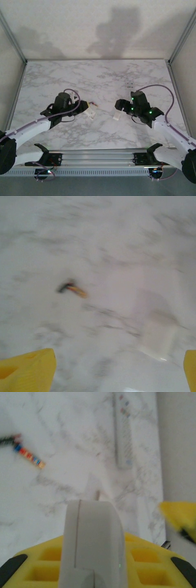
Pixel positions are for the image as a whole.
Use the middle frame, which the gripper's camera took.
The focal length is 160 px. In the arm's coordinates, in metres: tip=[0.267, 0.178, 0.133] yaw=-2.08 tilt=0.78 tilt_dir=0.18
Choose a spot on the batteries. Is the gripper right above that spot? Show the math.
Batteries: at (72, 288)
Going straight down, the gripper lands at: (174, 337)
Error right in the image ≈ -0.175 m
Error up in the image ≈ 0.078 m
Image right, in the arm's axes = (cos(yaw), sin(yaw)) = (cos(-2.08), sin(-2.08)) = (-0.487, -0.873)
Image up, in the arm's axes = (-sin(yaw), cos(yaw)) = (0.873, -0.487)
Move = error right × image right + error up × image up = -0.175 × (-0.487, -0.873) + 0.078 × (0.873, -0.487) = (0.153, 0.115) m
Target = tip + move = (0.267, 0.178) + (0.153, 0.115) = (0.420, 0.293) m
Length of the move = √(0.153² + 0.115²) = 0.191 m
Lined up (within 0.02 m)? 0.191 ≥ 0.02, so no
